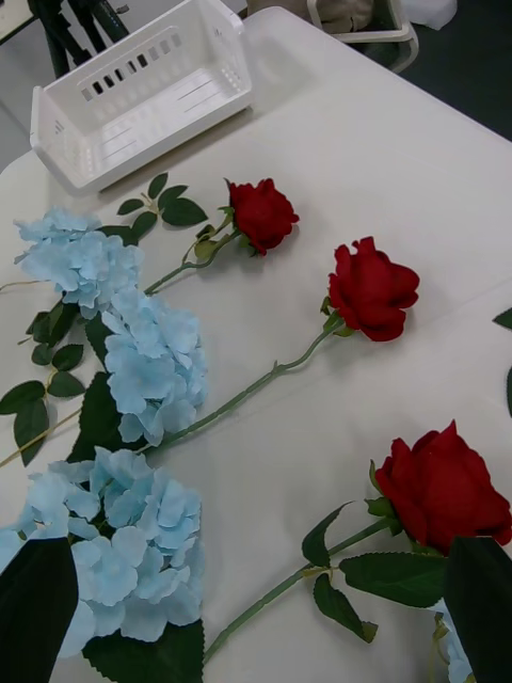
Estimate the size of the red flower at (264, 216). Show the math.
Real size ≈ 8.0 cm
Edges: (239, 185), (282, 238)
Size in pixels = sqrt((282 - 239)^2 + (238 - 185)^2) = 68 px
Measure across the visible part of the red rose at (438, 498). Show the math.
Real size ≈ 6.0 cm
Edges: (401, 521), (487, 470)
Size in pixels = sqrt((487 - 401)^2 + (521 - 470)^2) = 100 px
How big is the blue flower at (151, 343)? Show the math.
Real size ≈ 14.3 cm
Edges: (143, 295), (167, 431)
Size in pixels = sqrt((167 - 143)^2 + (431 - 295)^2) = 138 px
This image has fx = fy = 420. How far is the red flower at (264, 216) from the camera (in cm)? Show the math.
Distance = focal length * real size / size in pixels = 420 * 8.0 / 68 = 49.4 cm
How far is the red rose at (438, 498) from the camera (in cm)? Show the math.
Distance = focal length * real size / size in pixels = 420 * 6.0 / 100 = 25.2 cm
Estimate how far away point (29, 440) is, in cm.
47.1
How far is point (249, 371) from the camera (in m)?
0.417
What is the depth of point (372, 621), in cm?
27.6
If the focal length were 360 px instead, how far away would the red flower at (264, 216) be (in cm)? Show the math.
Distance = focal length * real size / size in pixels = 360 * 8.0 / 68 = 42.4 cm
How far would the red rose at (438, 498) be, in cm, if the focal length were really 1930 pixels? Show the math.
Distance = focal length * real size / size in pixels = 1930 * 6.0 / 100 = 115.8 cm
